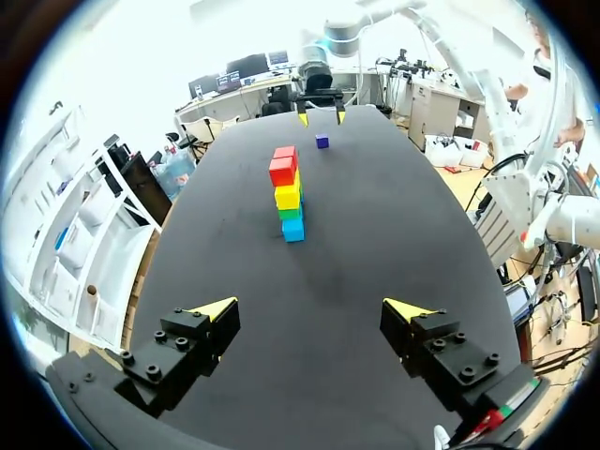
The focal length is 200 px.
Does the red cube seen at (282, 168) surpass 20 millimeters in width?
Yes.
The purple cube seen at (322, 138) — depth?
481 millimeters.
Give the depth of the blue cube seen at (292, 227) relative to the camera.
302 millimeters.
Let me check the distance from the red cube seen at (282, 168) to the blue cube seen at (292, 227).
93 millimeters.
